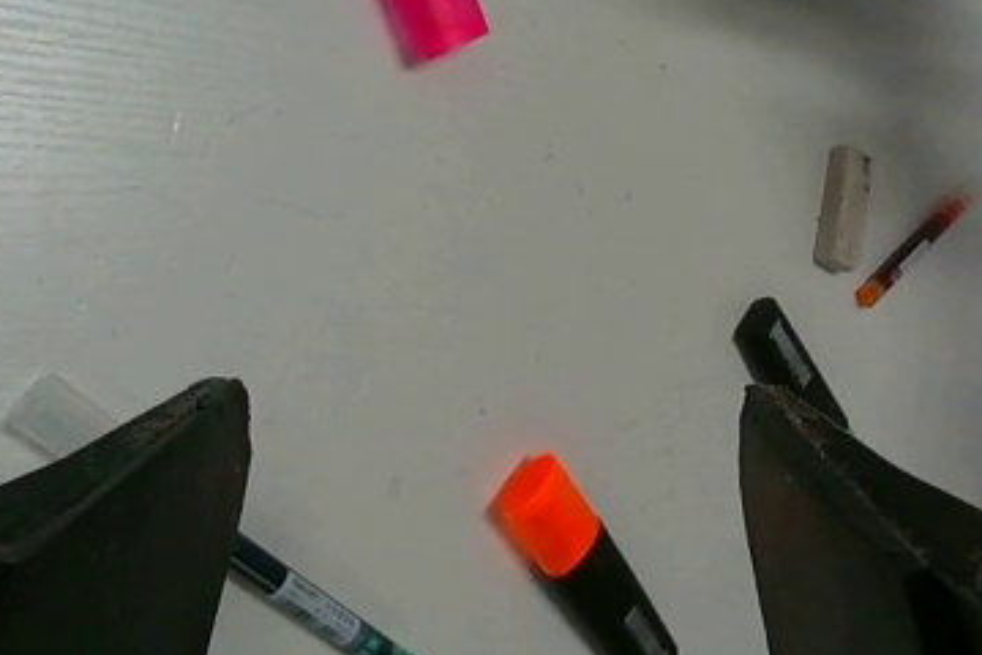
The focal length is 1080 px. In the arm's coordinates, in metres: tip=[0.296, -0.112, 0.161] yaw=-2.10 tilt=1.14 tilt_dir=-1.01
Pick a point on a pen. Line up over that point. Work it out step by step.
Pen: pixel (53, 418)
Where the gripper would land: (72, 379)
Error right in the image ≈ -0.005 m
Error up in the image ≈ -0.010 m
Image right, in the arm's axes = (cos(yaw), sin(yaw)) = (cos(-2.10), sin(-2.10)) = (-0.505, -0.863)
Image up, in the arm's axes = (-sin(yaw), cos(yaw)) = (0.863, -0.505)
Move = error right × image right + error up × image up = -0.005 × (-0.505, -0.863) + (-0.010) × (0.863, -0.505) = (-0.006, 0.009) m
Target = tip + move = (0.296, -0.112) + (-0.006, 0.009) = (0.290, -0.103) m
Length of the move = √((-0.006)² + 0.009²) = 0.011 m
Lined up to begin with (within 0.02 m)? 0.011 < 0.02, so yes
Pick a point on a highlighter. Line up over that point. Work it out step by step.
Highlighter: pixel (544, 514)
Where the gripper would land: (72, 379)
Error right in the image ≈ 0.143 m
Error up in the image ≈ -0.046 m
Image right, in the arm's axes = (cos(yaw), sin(yaw)) = (cos(-2.10), sin(-2.10)) = (-0.505, -0.863)
Image up, in the arm's axes = (-sin(yaw), cos(yaw)) = (0.863, -0.505)
Move = error right × image right + error up × image up = 0.143 × (-0.505, -0.863) + (-0.046) × (0.863, -0.505) = (-0.112, -0.100) m
Target = tip + move = (0.296, -0.112) + (-0.112, -0.100) = (0.184, -0.212) m
Length of the move = √((-0.112)² + (-0.100)²) = 0.150 m
Lined up to begin with (within 0.02 m)? 0.150 ≥ 0.02, so no
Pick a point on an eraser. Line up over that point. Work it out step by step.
Eraser: pixel (841, 222)
Where the gripper would land: (72, 379)
Error right in the image ≈ 0.324 m
Error up in the image ≈ 0.061 m
Image right, in the arm's axes = (cos(yaw), sin(yaw)) = (cos(-2.10), sin(-2.10)) = (-0.505, -0.863)
Image up, in the arm's axes = (-sin(yaw), cos(yaw)) = (0.863, -0.505)
Move = error right × image right + error up × image up = 0.324 × (-0.505, -0.863) + 0.061 × (0.863, -0.505) = (-0.111, -0.310) m
Target = tip + move = (0.296, -0.112) + (-0.111, -0.310) = (0.185, -0.422) m
Length of the move = √((-0.111)² + (-0.310)²) = 0.329 m
Lined up to begin with (within 0.02 m)? 0.329 ≥ 0.02, so no
